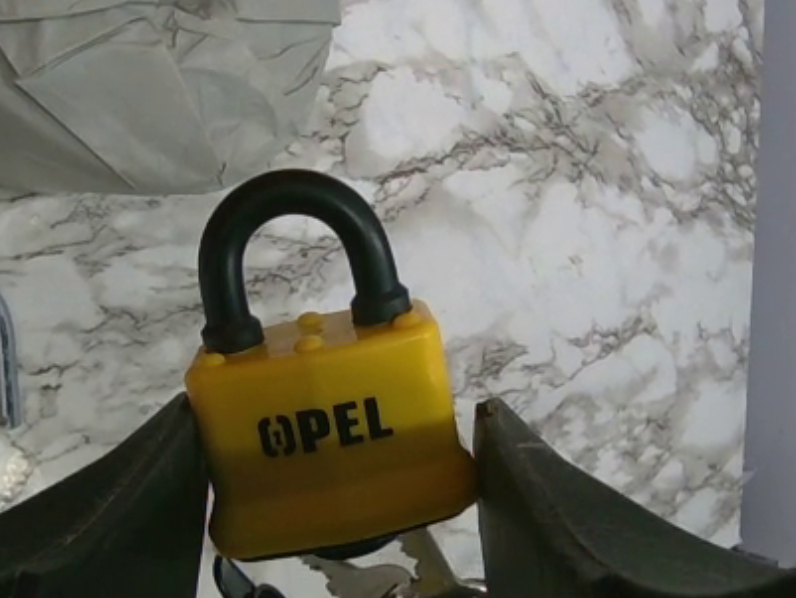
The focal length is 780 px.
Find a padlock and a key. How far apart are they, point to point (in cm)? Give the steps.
Padlock: pixel (326, 420), depth ~ 12.7 cm
Key: pixel (370, 595), depth ~ 17.5 cm
Offset across the image ~ 4.6 cm
Depth offset = 17.5 - 12.7 = 4.8 cm
Total distance = sqrt(offset across the image**2 + depth offset**2) = sqrt(4.6**2 + 4.8**2) = 6.6 cm
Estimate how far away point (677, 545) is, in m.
0.078
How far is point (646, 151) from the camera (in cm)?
51.7
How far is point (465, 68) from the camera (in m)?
0.397
